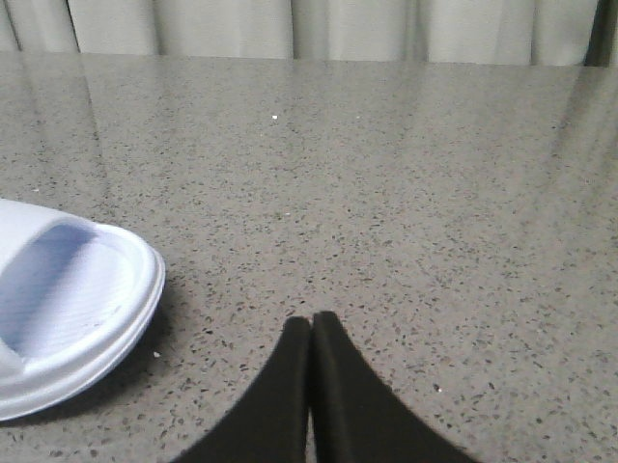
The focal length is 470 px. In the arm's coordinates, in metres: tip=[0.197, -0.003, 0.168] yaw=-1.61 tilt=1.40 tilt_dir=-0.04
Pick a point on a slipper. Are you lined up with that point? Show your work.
Slipper: pixel (67, 308)
Spot straight below the gripper: below the image
Offset right in the image: about -0.095 m
Offset up in the image: about 0.057 m
Image right, in the arm's axes = (cos(yaw), sin(yaw)) = (cos(-1.61), sin(-1.61)) = (-0.039, -0.999)
Image up, in the arm's axes = (-sin(yaw), cos(yaw)) = (0.999, -0.039)
Move = offset right * image right + offset up * image up = -0.095 * (-0.039, -0.999) + 0.057 * (0.999, -0.039) = (0.061, 0.093) m
New position = tip + move = (0.197, -0.003) + (0.061, 0.093) = (0.258, 0.090) m
Distance to move = sqrt(0.061^2 + 0.093^2) = 0.111 m
Lined up (within 0.02 m)? 0.111 >= 0.02, so no
